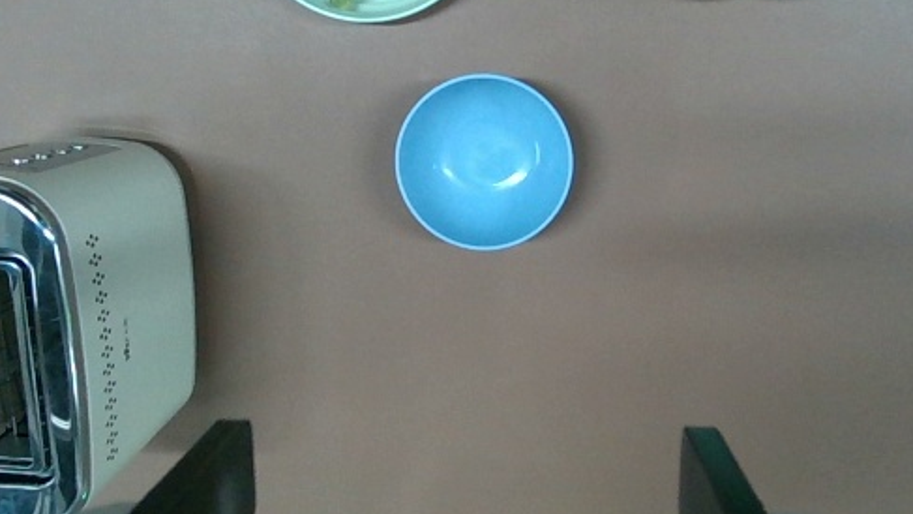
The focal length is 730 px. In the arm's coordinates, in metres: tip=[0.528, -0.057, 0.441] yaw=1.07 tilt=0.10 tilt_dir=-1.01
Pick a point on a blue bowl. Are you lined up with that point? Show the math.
Blue bowl: at (484, 156)
Spot straight below the gripper: (527, 175)
Offset right in the picture ≈ -0.035 m
Offset up in the picture ≈ 0.015 m
Picture right, in the arm's axes = (cos(yaw), sin(yaw)) = (cos(1.07), sin(1.07)) = (0.480, 0.877)
Picture up, in the arm's axes = (-sin(yaw), cos(yaw)) = (-0.877, 0.480)
Move = offset right × picture right + offset up × picture up = -0.035 × (0.480, 0.877) + 0.015 × (-0.877, 0.480) = (-0.030, -0.023) m
Target = tip + move = (0.528, -0.057) + (-0.030, -0.023) = (0.498, -0.080) m
Distance to move = √((-0.030)² + (-0.023)²) = 0.038 m
Lined up (within 0.02 m)? 0.038 ≥ 0.02, so no
